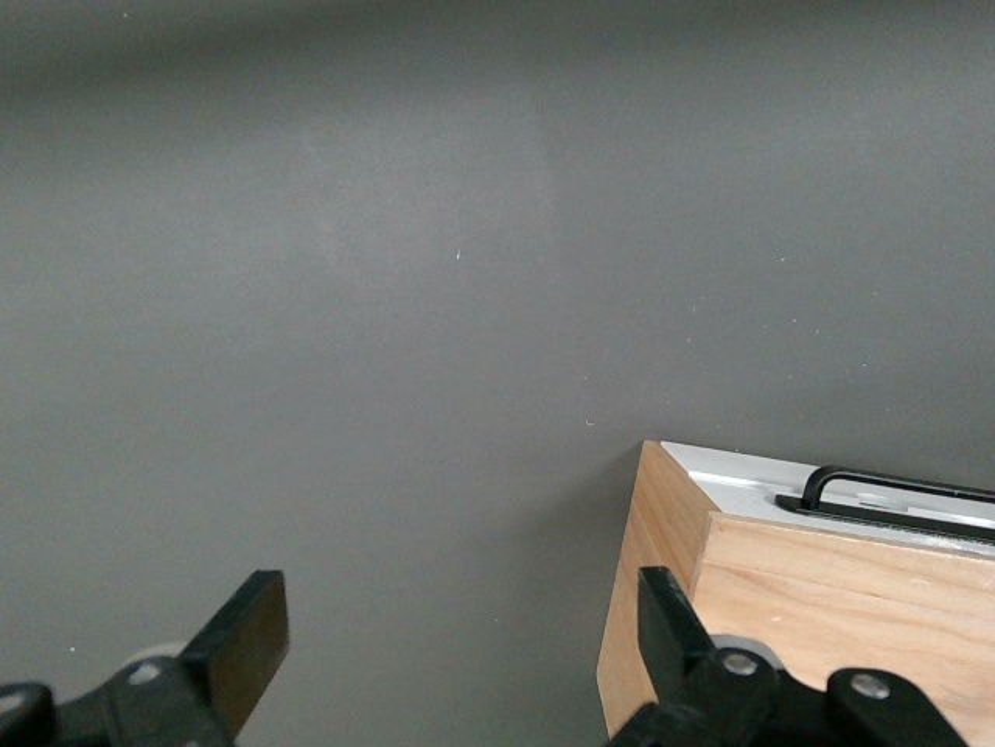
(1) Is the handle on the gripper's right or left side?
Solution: right
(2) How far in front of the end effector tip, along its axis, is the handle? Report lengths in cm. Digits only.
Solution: 27.3
